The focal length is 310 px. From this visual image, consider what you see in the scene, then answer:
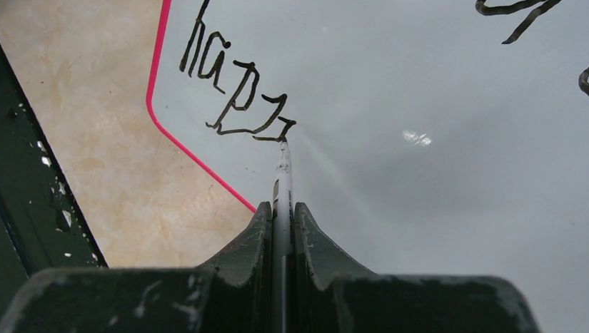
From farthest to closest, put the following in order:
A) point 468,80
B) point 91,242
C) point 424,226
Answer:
point 91,242, point 424,226, point 468,80

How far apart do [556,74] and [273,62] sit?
140 millimetres

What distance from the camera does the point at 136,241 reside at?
0.306 meters

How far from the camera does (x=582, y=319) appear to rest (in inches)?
7.00

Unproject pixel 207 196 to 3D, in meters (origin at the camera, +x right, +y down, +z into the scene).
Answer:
(-0.087, 0.030, 0.308)

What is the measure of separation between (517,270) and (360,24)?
0.169 meters

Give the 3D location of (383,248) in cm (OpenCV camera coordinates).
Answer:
(6.5, 6.0, 22.5)

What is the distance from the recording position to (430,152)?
171mm

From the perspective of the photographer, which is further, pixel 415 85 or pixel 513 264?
pixel 513 264

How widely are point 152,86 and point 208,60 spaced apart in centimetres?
7.1

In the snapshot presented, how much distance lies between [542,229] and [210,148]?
23.2 centimetres

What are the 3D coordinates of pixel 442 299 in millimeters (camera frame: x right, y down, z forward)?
(15, 14, 32)

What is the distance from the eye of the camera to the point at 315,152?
21.0cm

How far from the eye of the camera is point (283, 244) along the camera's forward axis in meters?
0.102

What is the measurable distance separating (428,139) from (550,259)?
95 millimetres

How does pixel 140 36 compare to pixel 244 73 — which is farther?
pixel 140 36

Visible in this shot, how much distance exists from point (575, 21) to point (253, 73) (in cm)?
15.8

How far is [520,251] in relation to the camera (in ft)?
0.572

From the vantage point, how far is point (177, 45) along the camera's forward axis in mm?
219

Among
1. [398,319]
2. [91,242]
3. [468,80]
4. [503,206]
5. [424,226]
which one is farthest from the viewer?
[91,242]

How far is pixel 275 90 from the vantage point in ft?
0.655

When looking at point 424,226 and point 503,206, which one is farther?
point 424,226

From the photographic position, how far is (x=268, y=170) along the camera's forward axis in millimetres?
243
